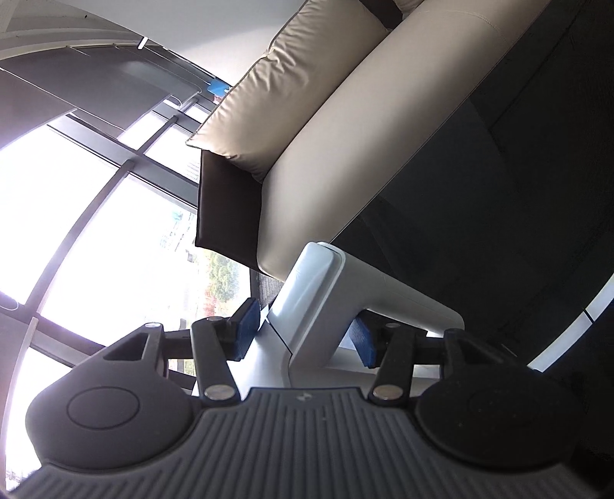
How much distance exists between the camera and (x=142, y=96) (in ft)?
7.721

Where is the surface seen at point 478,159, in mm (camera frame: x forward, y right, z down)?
(340, 247, -122)

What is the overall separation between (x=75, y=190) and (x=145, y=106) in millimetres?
1364

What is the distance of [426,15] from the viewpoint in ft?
2.370

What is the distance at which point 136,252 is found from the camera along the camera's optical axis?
1.446 meters

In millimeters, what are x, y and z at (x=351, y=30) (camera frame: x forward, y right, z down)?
(913, 187, -880)

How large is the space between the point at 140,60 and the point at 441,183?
16.042 ft

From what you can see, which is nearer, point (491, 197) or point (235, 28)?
point (491, 197)

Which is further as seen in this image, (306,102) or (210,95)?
(210,95)

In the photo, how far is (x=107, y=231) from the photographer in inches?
54.39

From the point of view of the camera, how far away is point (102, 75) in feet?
6.732

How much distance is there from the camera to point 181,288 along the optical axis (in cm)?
151.1

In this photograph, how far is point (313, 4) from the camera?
85.2 centimetres

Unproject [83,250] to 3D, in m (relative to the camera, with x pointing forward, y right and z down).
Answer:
(1.174, -1.195, 0.031)

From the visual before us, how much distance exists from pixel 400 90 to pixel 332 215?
0.409 metres

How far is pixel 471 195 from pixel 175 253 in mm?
1704

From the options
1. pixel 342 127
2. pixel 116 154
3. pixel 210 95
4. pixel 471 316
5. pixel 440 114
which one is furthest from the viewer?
pixel 210 95

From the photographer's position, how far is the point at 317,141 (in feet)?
3.100

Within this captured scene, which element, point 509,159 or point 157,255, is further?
point 157,255

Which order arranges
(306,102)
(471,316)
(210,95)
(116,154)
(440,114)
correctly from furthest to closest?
1. (210,95)
2. (116,154)
3. (306,102)
4. (440,114)
5. (471,316)

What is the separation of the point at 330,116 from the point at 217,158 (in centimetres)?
58.8

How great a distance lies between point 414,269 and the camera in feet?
1.202

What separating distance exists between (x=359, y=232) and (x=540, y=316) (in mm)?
335
